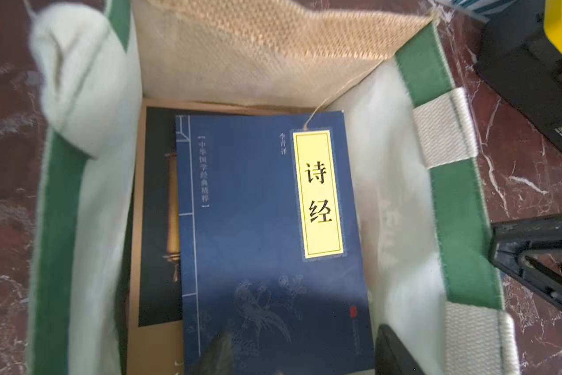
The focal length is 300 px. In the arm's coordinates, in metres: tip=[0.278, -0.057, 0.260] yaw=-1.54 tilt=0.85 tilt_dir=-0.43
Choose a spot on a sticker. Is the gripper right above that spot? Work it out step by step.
Sticker: at (311, 142)
Going straight down, the gripper lands at: (221, 296)
Error right in the image ≈ 0.059 m
Error up in the image ≈ 0.107 m
Image right, in the arm's axes = (cos(yaw), sin(yaw)) = (cos(-1.54), sin(-1.54)) = (0.031, -1.000)
Image up, in the arm's axes = (-sin(yaw), cos(yaw)) = (1.000, 0.031)
Move = error right × image right + error up × image up = 0.059 × (0.031, -1.000) + 0.107 × (1.000, 0.031) = (0.109, -0.056) m
Target = tip + move = (0.278, -0.057) + (0.109, -0.056) = (0.387, -0.113) m
Length of the move = √(0.109² + (-0.056)²) = 0.123 m
Lined up (within 0.02 m)? 0.123 ≥ 0.02, so no
